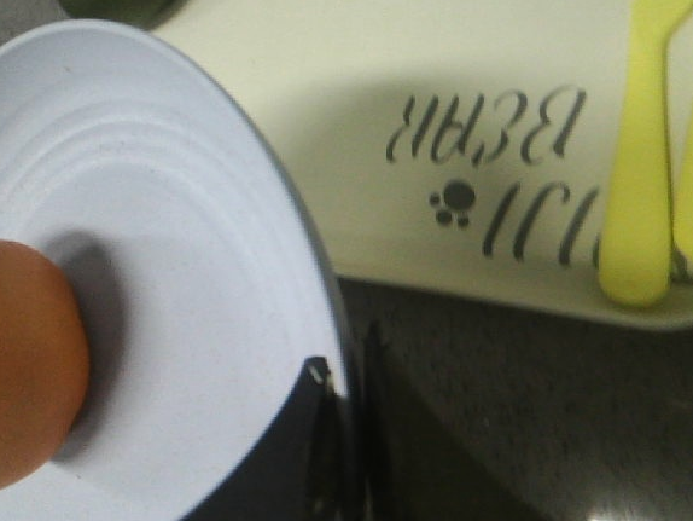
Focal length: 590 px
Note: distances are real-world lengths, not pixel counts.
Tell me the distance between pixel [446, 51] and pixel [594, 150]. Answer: 8.2 centimetres.
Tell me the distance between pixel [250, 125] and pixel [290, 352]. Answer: 5.2 centimetres.
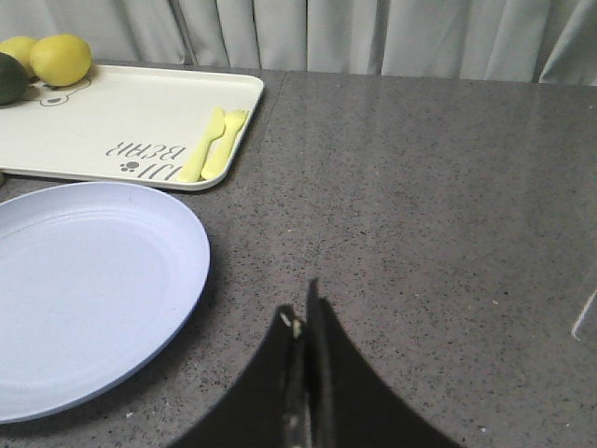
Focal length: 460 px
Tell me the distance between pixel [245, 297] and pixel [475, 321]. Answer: 17.5 centimetres.
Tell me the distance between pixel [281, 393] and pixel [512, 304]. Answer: 33.0 centimetres.
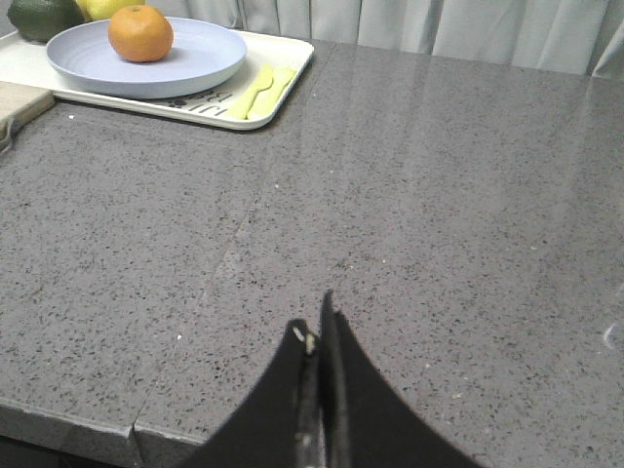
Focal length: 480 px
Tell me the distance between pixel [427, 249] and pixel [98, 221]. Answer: 24.8 centimetres.
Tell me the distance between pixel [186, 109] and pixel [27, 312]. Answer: 28.2 centimetres.
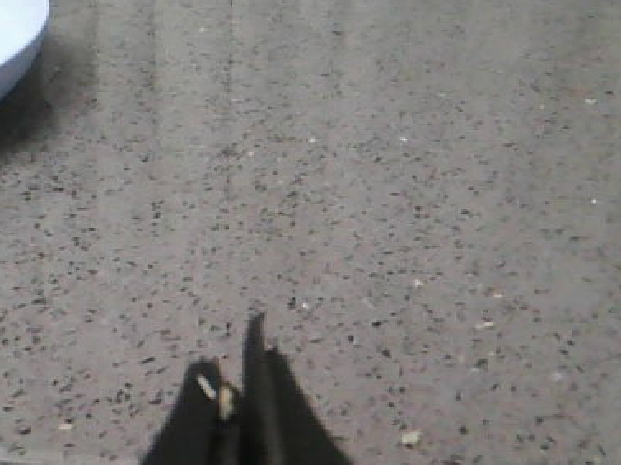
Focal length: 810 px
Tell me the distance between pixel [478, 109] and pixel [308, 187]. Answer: 9.5 centimetres.
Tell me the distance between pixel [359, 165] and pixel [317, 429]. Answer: 20.5 centimetres.
